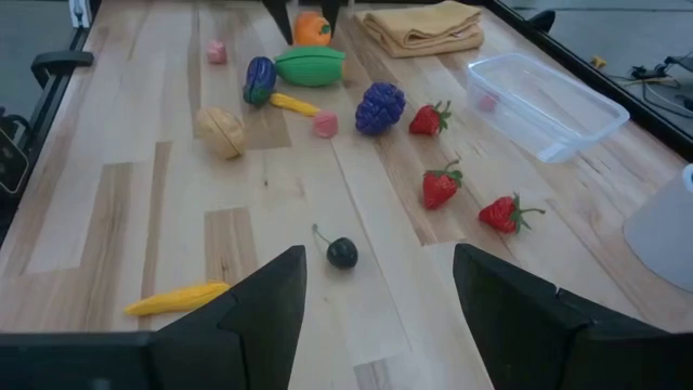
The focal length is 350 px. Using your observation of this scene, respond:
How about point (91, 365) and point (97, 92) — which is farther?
point (97, 92)

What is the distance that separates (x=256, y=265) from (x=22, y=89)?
35.2 cm

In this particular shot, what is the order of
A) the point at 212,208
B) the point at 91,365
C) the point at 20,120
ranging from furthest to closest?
1. the point at 20,120
2. the point at 212,208
3. the point at 91,365

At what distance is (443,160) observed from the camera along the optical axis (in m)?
0.391

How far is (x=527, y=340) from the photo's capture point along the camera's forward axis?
70 millimetres

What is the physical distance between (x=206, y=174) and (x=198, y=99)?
0.128 metres

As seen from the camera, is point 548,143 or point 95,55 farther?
point 95,55

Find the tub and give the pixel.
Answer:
(546, 103)

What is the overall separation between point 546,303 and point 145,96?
452 millimetres

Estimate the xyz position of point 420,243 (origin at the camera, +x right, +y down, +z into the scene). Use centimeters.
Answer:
(6.4, 4.0, 31.1)

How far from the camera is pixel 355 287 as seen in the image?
0.900 ft

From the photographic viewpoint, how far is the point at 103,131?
357mm

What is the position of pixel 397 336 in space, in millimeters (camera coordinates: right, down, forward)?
(36, 100, 253)

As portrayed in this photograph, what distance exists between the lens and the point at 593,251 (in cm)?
32.9

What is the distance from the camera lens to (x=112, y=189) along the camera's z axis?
0.308 m

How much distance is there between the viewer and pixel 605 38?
306.0 cm

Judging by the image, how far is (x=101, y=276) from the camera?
0.834ft

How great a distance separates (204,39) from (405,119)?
1.049 ft
